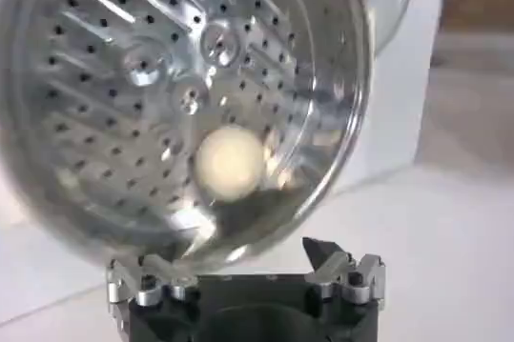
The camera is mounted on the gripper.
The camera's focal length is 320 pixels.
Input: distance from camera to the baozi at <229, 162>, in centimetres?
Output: I'd say 30.7 centimetres.
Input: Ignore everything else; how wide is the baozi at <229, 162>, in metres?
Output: My estimate is 0.074 metres.
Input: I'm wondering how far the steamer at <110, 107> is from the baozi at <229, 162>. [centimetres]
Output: I get 11.8 centimetres.
